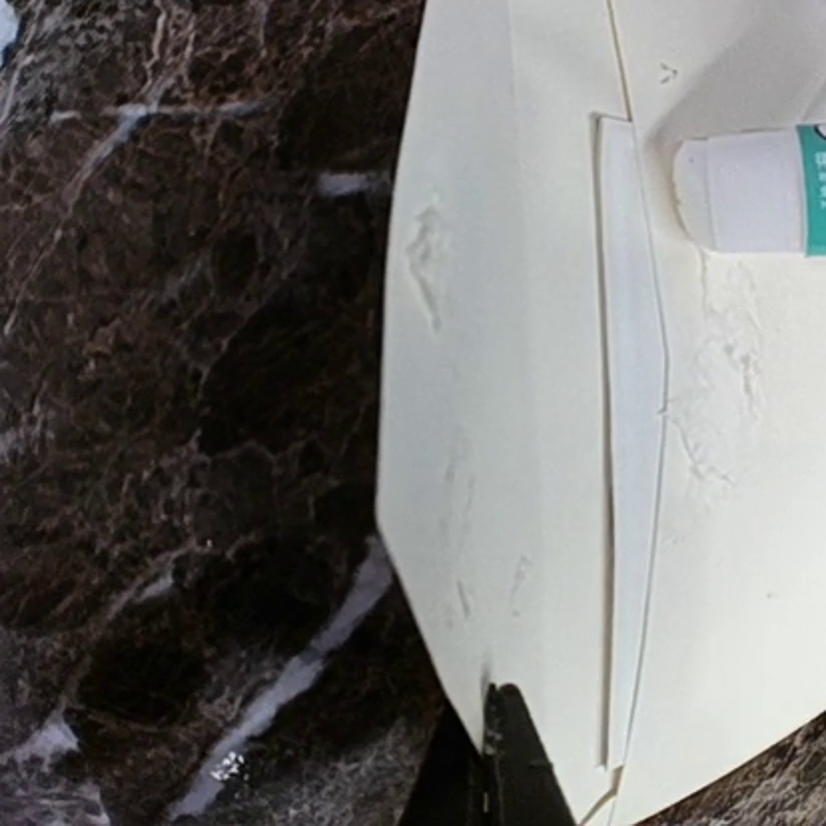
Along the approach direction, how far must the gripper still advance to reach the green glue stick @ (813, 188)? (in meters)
About 0.037 m

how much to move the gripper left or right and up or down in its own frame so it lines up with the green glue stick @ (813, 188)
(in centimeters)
Right: 5.2 cm, up: 7.1 cm

